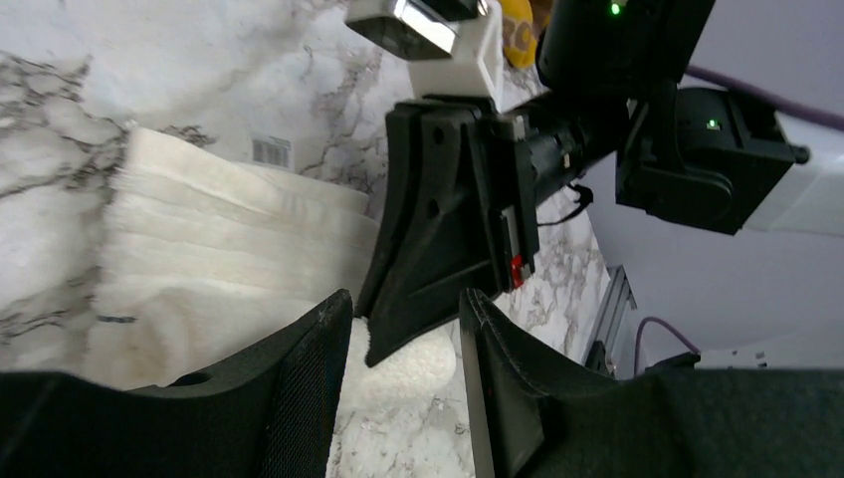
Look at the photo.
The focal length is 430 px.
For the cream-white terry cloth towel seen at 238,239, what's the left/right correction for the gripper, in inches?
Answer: Relative to the jaws, the side-to-side position of the cream-white terry cloth towel seen at 238,239 is 3.2in left.
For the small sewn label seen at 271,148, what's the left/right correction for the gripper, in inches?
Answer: Relative to the jaws, the side-to-side position of the small sewn label seen at 271,148 is 3.2in left.
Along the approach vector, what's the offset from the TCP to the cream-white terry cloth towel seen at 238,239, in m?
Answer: Counting only the direction the gripper points, the cream-white terry cloth towel seen at 238,239 is ahead of the jaw tips by 0.054m.
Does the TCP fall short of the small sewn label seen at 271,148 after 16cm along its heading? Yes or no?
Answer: no
